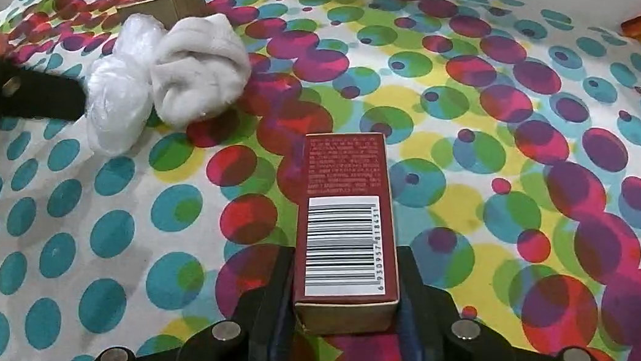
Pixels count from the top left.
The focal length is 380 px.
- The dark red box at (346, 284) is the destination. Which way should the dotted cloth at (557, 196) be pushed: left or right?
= left
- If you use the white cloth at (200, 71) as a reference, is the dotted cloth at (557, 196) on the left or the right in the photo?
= right
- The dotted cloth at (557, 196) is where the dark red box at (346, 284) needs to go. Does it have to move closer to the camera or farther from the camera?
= farther
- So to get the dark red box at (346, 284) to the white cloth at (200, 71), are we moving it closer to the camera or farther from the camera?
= farther
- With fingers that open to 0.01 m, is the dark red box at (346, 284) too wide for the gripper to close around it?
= yep
